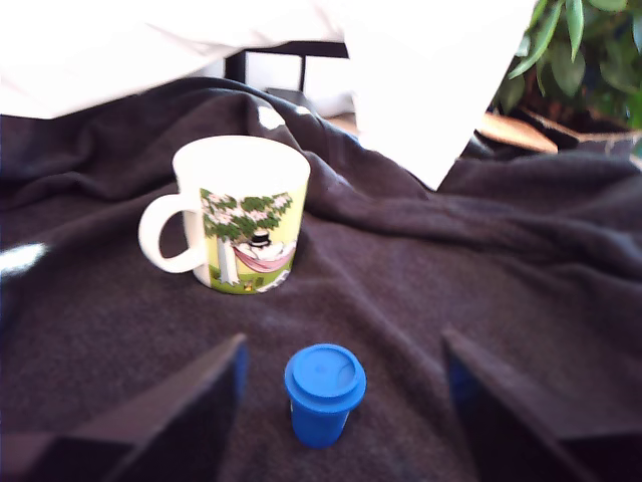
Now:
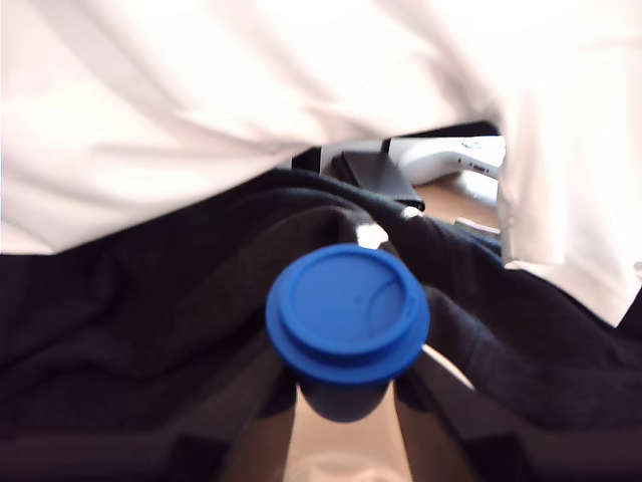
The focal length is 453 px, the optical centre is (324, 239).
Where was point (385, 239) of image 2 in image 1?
[282, 123]
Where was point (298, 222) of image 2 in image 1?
[219, 101]
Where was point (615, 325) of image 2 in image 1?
[435, 189]
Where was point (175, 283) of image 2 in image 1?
[135, 144]
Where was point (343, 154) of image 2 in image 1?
[268, 89]
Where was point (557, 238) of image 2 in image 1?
[383, 114]
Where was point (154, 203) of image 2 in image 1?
[121, 84]
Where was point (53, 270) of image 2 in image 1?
[49, 130]
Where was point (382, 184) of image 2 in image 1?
hidden
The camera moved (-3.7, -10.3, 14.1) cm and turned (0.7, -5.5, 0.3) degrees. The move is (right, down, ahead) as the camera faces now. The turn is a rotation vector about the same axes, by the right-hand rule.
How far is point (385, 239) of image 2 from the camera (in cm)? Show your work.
In image 1: (282, 123)
Lens distortion: small
Without the rotation = (282, 123) rotated by (-0.7, 5.5, -0.3) degrees = (325, 129)
Parallax in y = 129 - 239 = -110 px
Pixels from centre = 129 - 239 = -110 px
Depth = (focal length · move down - pixels from centre · move ahead) / parallax = (453 · (-10.3) - (-110) · 14.1) / (-110) = (-4665.9 - (-1551)) / (-110) = -3114.9 / (-110) = 28.3 cm
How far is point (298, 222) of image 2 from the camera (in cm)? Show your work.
In image 1: (219, 101)
Lens distortion: small
Without the rotation = (219, 101) rotated by (-0.7, 5.5, -0.3) degrees = (264, 110)
Parallax in y = 110 - 222 = -112 px
Pixels from centre = 110 - 239 = -129 px
Depth = (focal length · move down - pixels from centre · move ahead) / parallax = (453 · (-10.3) - (-129) · 14.1) / (-112) = (-4665.9 - (-1818.9)) / (-112) = -2847 / (-112) = 25.4 cm
